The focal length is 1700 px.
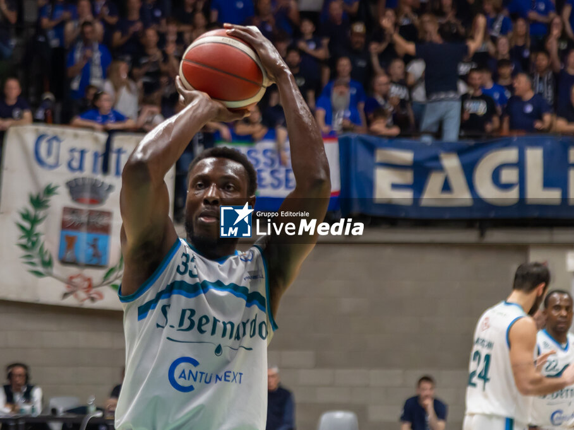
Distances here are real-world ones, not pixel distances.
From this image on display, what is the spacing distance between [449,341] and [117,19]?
5964 millimetres

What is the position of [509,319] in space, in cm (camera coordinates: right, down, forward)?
(134, 63, 1023)

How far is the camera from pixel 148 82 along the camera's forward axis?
20.2 m

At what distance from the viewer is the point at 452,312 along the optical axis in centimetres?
1907

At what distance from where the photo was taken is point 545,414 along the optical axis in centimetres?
1127

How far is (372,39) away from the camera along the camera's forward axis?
21693 mm

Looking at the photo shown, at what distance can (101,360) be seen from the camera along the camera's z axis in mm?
18865

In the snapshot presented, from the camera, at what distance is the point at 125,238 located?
16.7 ft

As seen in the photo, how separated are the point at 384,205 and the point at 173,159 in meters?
14.0

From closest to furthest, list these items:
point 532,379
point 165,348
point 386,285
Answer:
1. point 165,348
2. point 532,379
3. point 386,285

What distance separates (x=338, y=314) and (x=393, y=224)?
1.23m

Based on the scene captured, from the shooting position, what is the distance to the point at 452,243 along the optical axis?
19.2 metres

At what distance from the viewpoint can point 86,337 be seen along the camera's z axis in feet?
62.1

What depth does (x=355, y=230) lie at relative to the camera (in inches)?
777

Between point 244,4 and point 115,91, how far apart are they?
273cm

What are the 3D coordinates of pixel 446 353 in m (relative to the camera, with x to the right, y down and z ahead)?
(1.78, 1.55, 19.02)

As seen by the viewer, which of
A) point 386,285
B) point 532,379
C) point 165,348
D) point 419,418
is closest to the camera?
point 165,348

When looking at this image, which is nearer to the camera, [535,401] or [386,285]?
[535,401]

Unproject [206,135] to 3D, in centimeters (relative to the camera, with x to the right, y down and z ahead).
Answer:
(-88, -87, 1853)

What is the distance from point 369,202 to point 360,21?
4291 millimetres

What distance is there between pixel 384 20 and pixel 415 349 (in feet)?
15.1

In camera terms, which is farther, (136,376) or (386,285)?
(386,285)
